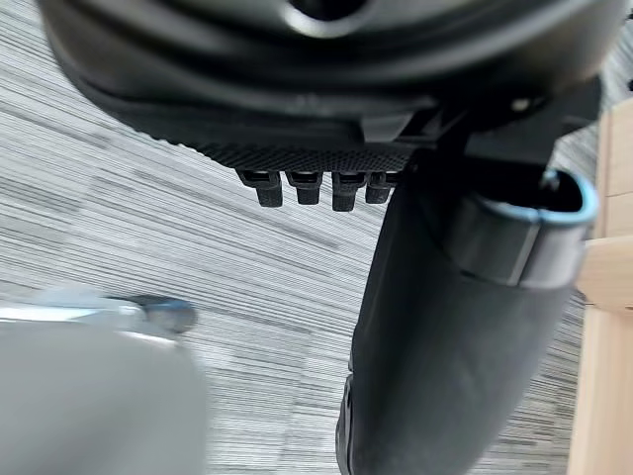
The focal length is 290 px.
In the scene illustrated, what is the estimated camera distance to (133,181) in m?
0.526

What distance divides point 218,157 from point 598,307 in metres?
1.411

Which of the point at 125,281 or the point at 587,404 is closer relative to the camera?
the point at 125,281

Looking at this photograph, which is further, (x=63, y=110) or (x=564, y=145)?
(x=564, y=145)

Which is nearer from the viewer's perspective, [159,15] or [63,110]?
[159,15]

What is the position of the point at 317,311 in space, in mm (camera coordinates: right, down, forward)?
(-26, 134, 665)

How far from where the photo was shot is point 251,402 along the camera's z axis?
0.591 meters

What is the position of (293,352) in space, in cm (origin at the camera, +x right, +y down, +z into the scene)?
(-7.8, 21.7, 63.5)

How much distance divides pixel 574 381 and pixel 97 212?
1530 mm

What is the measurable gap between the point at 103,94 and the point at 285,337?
0.622 meters

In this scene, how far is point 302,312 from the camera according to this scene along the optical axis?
649 millimetres

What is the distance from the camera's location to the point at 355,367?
6.7 cm

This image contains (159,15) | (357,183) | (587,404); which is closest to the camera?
(159,15)

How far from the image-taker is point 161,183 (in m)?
0.545

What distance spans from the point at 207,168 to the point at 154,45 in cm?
60.1

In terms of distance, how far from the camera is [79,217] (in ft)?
1.609

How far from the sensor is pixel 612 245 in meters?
0.749

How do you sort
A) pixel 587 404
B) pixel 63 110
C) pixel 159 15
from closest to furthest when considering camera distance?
1. pixel 159 15
2. pixel 63 110
3. pixel 587 404

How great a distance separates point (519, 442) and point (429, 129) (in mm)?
1236

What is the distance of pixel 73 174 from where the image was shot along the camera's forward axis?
491mm

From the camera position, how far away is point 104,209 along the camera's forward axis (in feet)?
1.659

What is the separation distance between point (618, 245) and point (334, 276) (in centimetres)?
72.5

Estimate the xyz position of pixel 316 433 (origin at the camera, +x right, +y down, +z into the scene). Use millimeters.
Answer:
(-29, 398, 646)
